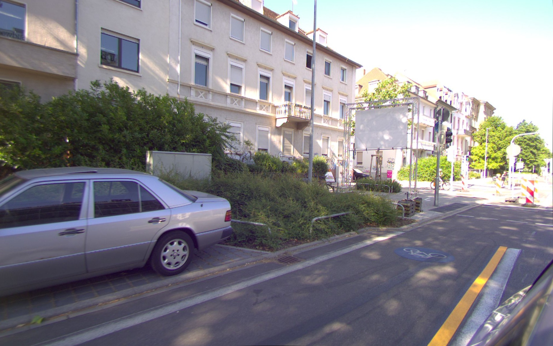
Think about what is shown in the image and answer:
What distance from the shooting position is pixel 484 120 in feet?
198

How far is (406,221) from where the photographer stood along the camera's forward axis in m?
8.45

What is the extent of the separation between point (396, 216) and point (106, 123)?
1001cm

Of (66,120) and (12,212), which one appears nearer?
(12,212)

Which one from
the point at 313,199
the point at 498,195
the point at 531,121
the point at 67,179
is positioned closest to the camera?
the point at 67,179

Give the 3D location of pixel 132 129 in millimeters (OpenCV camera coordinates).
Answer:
(-5114, -1404, 10437)

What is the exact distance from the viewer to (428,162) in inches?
1409

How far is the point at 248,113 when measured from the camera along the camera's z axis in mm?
19871

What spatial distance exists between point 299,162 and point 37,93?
15.9 m

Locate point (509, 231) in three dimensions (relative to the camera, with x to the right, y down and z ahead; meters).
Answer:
(5.95, 1.49, 7.21)

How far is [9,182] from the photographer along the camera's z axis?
3158 mm

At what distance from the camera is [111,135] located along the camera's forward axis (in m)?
9.74

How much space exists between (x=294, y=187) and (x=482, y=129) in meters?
66.4

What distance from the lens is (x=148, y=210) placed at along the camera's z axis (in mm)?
3829

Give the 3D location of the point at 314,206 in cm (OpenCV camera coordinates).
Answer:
(104, 89, 722)

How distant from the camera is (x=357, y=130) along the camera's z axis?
11565 millimetres

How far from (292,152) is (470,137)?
181 ft

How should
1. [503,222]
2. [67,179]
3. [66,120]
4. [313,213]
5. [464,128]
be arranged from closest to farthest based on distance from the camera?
[67,179] < [313,213] < [503,222] < [66,120] < [464,128]

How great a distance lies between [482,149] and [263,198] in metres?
63.3

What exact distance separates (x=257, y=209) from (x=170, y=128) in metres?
6.57

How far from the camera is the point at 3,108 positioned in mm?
8749

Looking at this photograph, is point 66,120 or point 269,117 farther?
point 269,117

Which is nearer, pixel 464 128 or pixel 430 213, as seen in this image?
pixel 430 213
